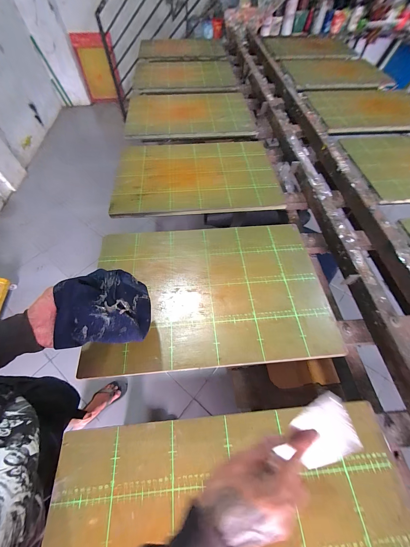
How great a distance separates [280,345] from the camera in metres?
0.515

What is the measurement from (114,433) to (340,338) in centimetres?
51.5

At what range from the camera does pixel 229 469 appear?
258 mm

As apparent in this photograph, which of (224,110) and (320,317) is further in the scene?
(224,110)

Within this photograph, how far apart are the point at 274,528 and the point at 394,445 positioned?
361mm

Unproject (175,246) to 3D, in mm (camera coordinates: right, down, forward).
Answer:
(-86, -80, 654)

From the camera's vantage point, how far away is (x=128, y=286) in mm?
420

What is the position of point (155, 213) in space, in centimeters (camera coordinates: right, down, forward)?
(-16.1, -19.4, 71.8)

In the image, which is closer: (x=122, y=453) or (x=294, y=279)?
(x=122, y=453)

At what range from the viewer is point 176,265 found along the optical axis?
62.3 cm

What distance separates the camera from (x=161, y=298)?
567mm

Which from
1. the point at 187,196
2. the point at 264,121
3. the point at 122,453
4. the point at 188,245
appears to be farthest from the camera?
the point at 264,121

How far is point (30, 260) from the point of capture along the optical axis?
5.455ft

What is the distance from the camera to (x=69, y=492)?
1.219ft

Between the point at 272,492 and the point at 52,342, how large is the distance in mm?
376

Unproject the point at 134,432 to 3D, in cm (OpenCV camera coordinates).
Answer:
(-13.5, 30.4, 42.6)

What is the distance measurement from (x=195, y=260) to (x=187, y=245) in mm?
58

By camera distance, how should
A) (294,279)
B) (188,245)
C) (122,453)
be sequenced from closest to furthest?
(122,453), (294,279), (188,245)

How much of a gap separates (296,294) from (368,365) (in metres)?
0.215

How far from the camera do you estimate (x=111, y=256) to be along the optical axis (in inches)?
24.40

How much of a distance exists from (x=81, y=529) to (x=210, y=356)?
0.333 meters

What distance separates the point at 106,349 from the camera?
1.621ft

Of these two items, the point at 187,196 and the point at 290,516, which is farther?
the point at 187,196
